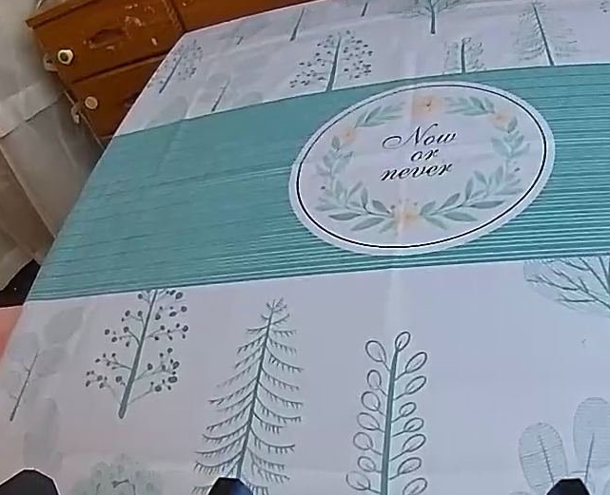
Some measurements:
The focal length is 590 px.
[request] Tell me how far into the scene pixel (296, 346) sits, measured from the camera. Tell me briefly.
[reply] About 36.0 cm from the camera.
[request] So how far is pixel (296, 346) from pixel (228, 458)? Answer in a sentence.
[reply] They're about 8.1 cm apart.
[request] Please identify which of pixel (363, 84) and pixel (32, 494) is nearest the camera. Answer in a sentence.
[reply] It's pixel (32, 494).
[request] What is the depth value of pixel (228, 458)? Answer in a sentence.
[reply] It's 32.1 cm away.
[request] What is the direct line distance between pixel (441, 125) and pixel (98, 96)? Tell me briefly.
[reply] roughly 95.5 cm
